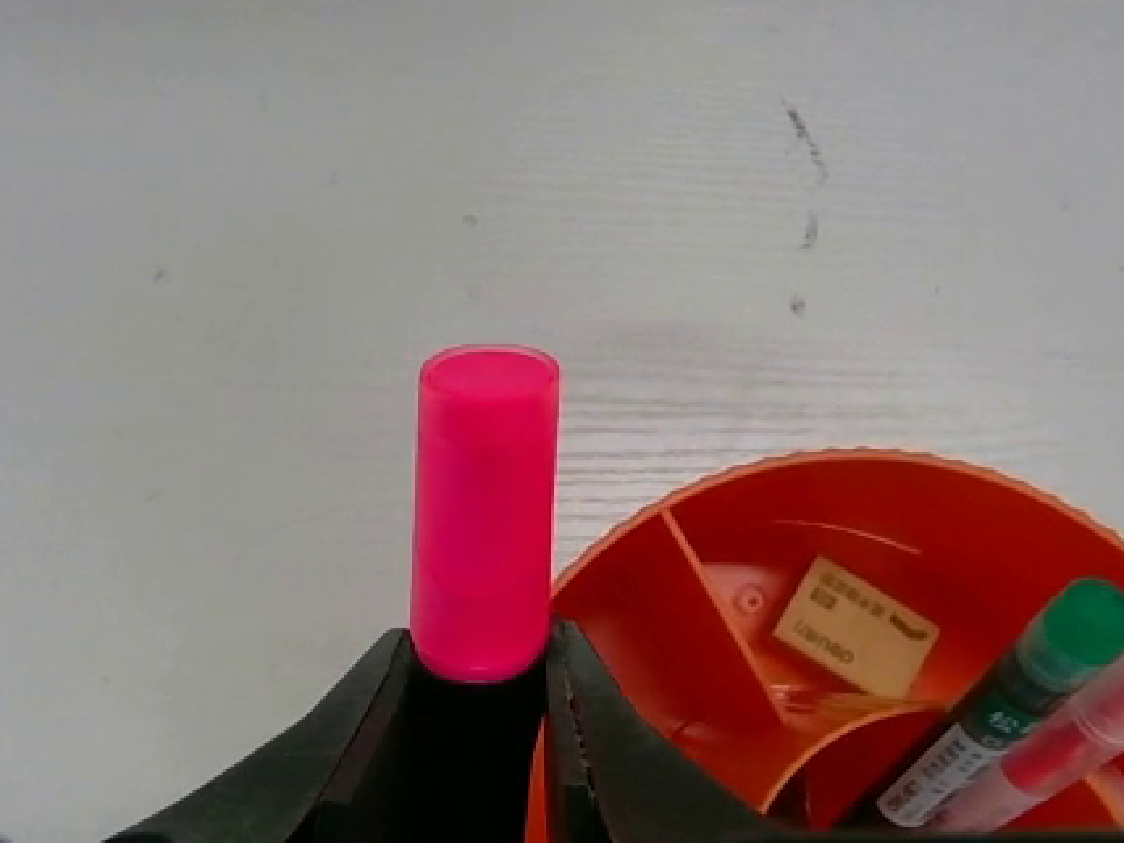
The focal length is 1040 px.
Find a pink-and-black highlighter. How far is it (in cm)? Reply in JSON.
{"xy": [484, 395], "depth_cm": 11.1}
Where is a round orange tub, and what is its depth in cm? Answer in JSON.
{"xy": [678, 597], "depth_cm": 18.8}
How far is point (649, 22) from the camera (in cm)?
29.8
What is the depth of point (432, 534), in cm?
12.0
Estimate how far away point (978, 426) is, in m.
0.282
